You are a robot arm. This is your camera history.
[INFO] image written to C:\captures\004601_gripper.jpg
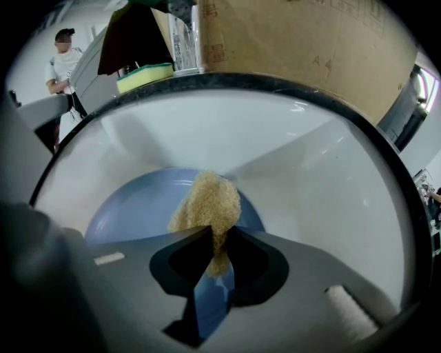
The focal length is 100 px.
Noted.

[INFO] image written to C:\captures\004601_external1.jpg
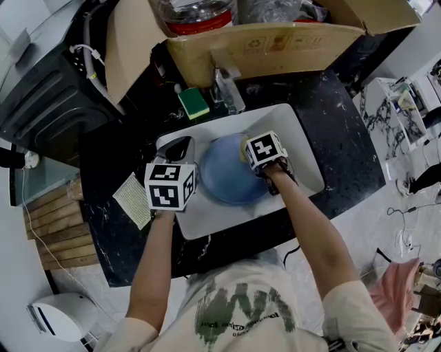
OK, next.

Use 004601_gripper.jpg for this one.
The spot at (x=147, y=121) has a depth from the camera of 127mm.
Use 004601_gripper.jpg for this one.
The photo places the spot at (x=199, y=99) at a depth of 97mm.
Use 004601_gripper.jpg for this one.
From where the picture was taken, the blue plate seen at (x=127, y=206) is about 137mm away.
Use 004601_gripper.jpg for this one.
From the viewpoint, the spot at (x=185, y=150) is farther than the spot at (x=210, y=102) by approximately 56mm.
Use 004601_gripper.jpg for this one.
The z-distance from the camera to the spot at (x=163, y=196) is 162mm.
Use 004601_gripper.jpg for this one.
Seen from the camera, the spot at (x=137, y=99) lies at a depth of 96mm.
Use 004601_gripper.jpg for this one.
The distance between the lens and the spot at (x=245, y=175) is 165mm.
